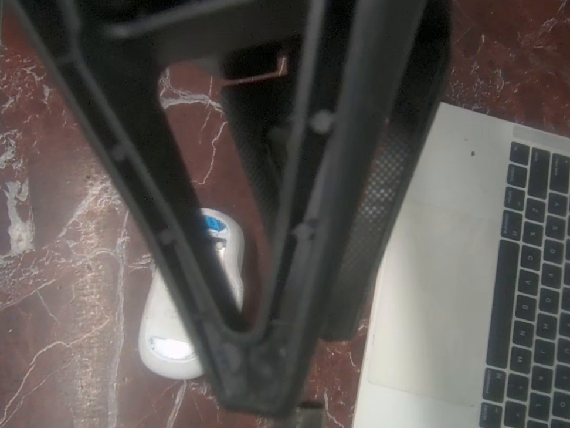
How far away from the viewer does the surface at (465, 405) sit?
around 28.4 cm

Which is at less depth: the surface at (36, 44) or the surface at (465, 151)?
the surface at (36, 44)

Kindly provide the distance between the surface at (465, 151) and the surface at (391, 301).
around 13.5 cm

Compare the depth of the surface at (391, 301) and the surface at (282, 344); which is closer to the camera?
the surface at (282, 344)

